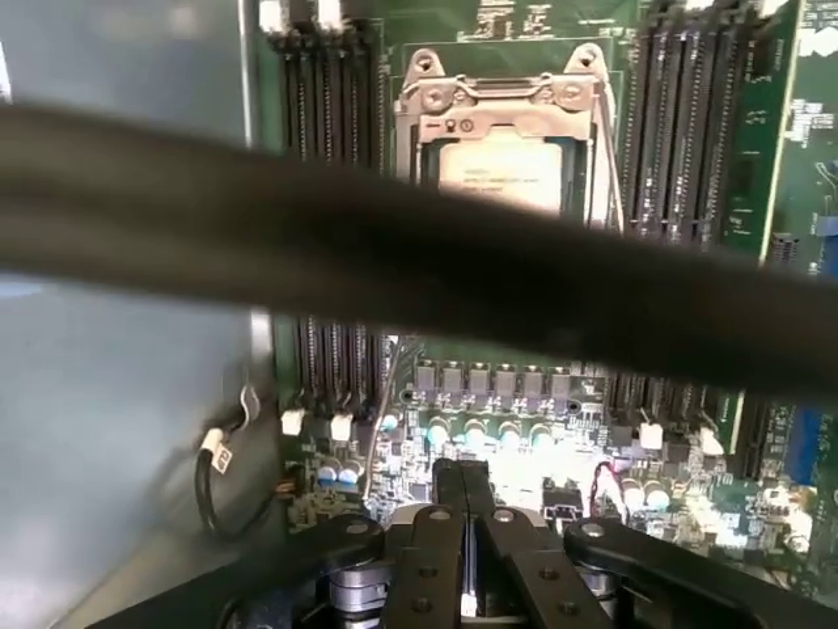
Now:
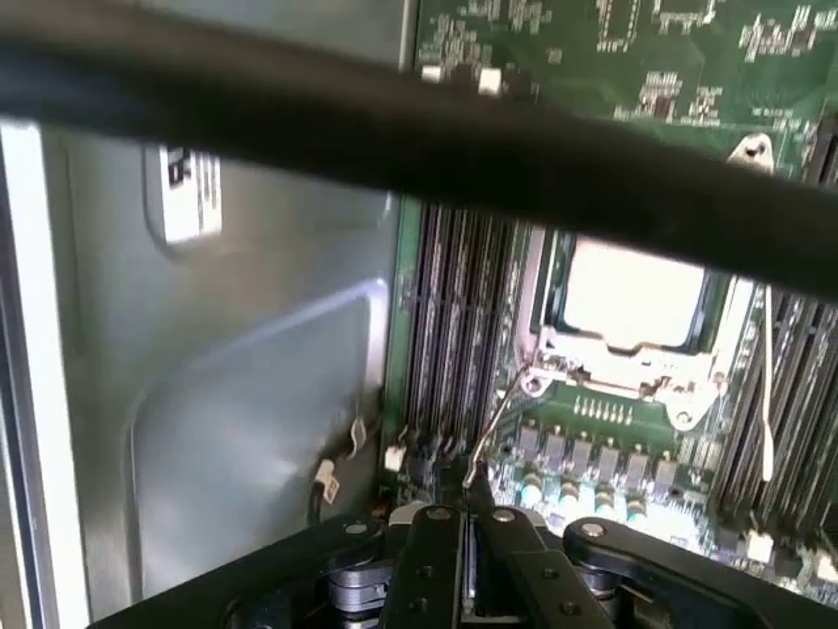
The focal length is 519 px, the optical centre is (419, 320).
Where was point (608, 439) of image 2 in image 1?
[503, 365]
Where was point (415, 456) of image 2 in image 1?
[314, 417]
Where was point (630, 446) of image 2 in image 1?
[524, 367]
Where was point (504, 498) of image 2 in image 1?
[413, 448]
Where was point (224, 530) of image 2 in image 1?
[84, 497]
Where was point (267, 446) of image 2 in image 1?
[131, 405]
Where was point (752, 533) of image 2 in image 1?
[643, 426]
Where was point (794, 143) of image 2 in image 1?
[620, 47]
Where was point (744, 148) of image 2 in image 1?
[578, 58]
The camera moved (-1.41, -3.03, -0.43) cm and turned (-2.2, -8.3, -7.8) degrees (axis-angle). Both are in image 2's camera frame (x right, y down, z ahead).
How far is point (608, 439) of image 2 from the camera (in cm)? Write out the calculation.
Match in image 1: (503, 365)
Lens distortion: small
Without the rotation = (503, 365) rotated by (2.2, 8.3, 7.8) degrees = (576, 363)
Parallax in y = 363 - 439 = -76 px
Pixels from centre = 363 - 320 = 43 px
Depth = (focal length × move down - pixels from centre × move ahead) / parallax = (519 × (-3.03) - 43 × (-0.43)) / (-76) = (-1572.57 - (-18.49)) / (-76) = -1554.08 / (-76) = 20.4 cm
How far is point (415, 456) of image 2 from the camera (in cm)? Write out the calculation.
Match in image 1: (314, 417)
Lens distortion: small
Without the rotation = (314, 417) rotated by (2.2, 8.3, 7.8) degrees = (380, 385)
Parallax in y = 385 - 456 = -71 px
Pixels from centre = 385 - 320 = 65 px
Depth = (focal length × move down - pixels from centre × move ahead) / parallax = (519 × (-3.03) - 65 × (-0.43)) / (-71) = (-1572.57 - (-27.95)) / (-71) = -1544.62 / (-71) = 21.8 cm
